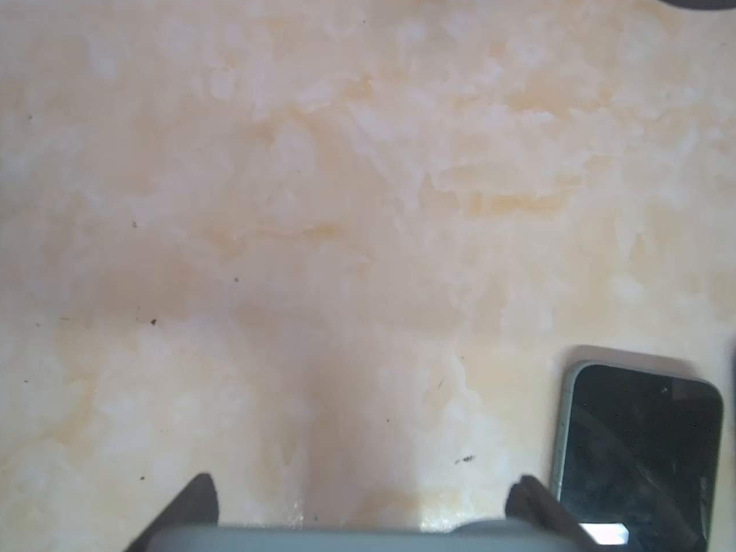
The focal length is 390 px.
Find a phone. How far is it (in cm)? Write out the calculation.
Position in the image: (638, 438)
Endpoints: (552, 481), (712, 500)
Apparent size = √((712 − 552)² + (500 − 481)²) = 161 px
Real size ≈ 7.4 cm
Depth = focal length × real size / apparent size = 390 × 7.4 / 161 = 17.9 cm
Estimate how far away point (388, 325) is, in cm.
19.7
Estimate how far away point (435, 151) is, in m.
0.202
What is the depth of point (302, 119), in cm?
20.4
